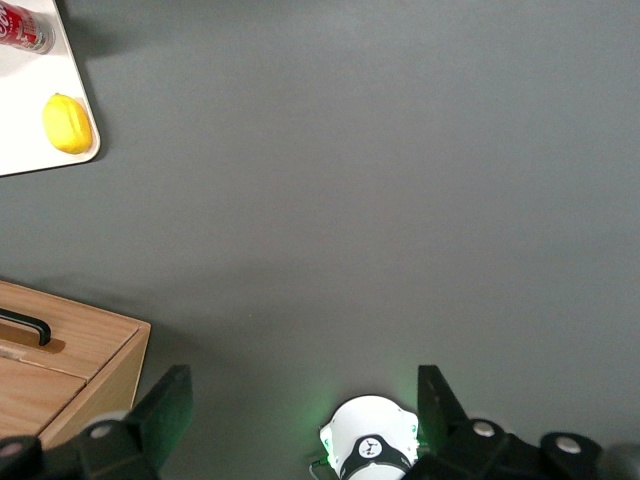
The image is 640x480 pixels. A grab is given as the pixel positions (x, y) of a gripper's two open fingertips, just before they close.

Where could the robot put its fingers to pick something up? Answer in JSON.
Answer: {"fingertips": [[40, 126], [98, 113]]}

